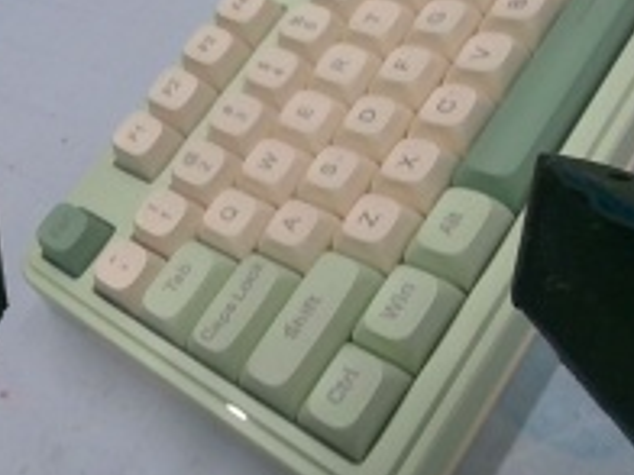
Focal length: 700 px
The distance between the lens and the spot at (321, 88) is 0.211 metres.
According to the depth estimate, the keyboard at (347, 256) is 0.181 metres from the camera.
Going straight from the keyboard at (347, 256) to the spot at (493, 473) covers 0.061 metres.
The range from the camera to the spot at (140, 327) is 0.189 metres.
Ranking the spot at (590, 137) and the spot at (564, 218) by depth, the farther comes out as the spot at (590, 137).
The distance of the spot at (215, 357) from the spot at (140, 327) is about 0.028 metres.
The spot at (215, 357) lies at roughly 0.173 metres from the camera.
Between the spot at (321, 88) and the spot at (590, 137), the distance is 0.074 metres.
